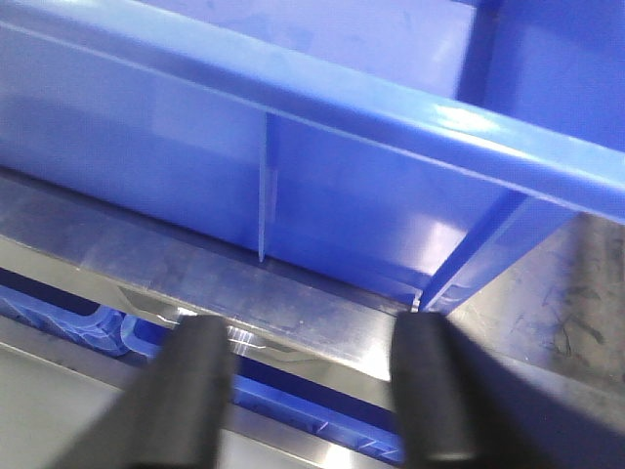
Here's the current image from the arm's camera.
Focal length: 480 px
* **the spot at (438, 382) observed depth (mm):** 90
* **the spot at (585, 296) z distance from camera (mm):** 299
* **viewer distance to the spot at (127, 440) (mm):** 73
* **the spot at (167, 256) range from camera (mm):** 284
